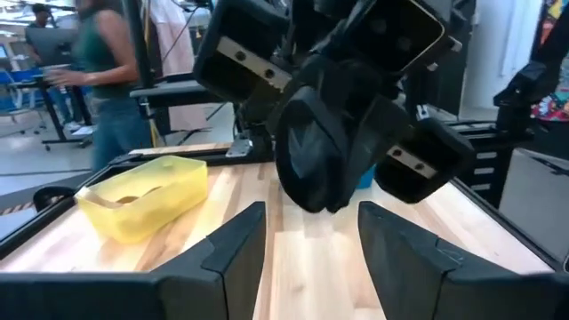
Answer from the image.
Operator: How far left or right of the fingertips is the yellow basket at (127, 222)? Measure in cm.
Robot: 24.6 cm to the left
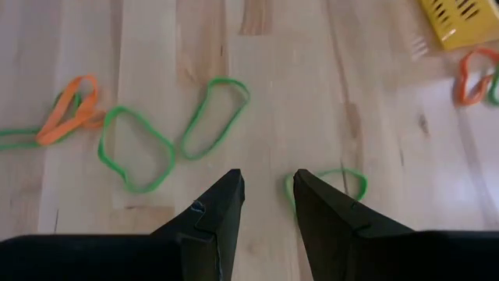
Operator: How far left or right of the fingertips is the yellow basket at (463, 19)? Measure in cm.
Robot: 17.5 cm to the right
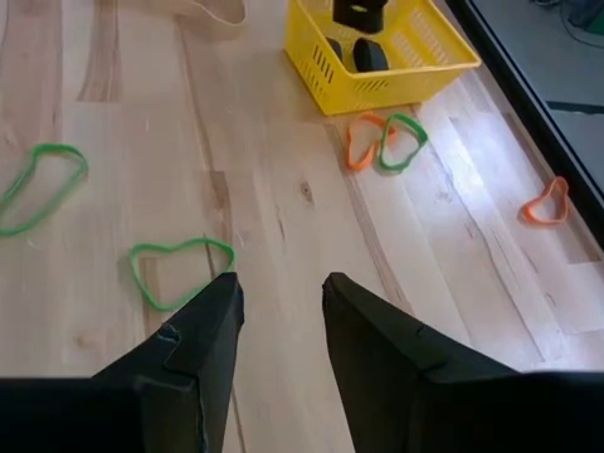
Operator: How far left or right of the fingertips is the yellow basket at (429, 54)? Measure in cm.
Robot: 16.4 cm to the right
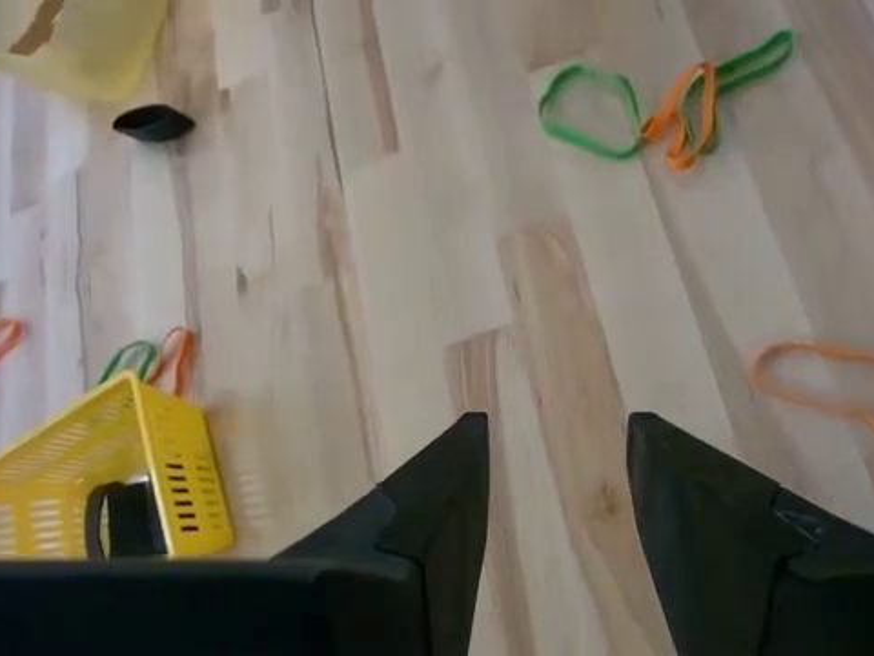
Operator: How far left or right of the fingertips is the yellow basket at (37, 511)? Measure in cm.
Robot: 31.1 cm to the left
